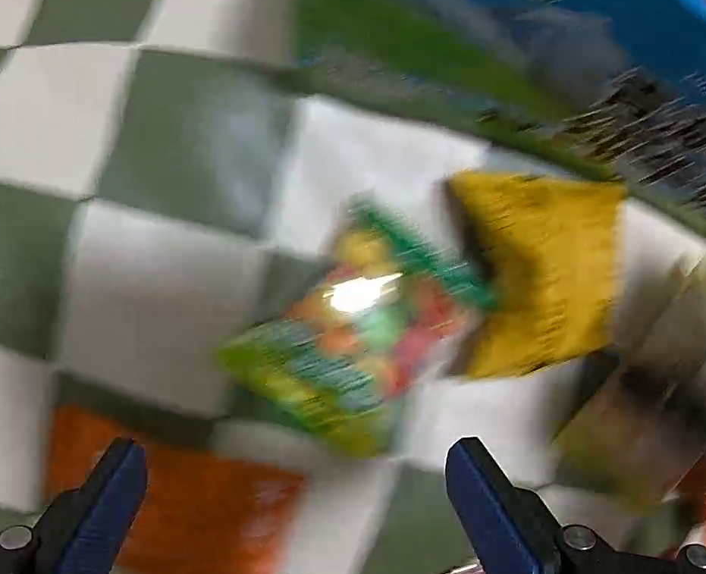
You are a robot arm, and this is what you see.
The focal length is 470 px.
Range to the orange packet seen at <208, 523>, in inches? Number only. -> 6.5
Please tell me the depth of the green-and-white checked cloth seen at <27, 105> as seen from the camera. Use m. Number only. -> 0.160
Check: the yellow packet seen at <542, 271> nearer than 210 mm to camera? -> yes
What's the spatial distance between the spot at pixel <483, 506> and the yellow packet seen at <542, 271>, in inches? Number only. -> 3.8
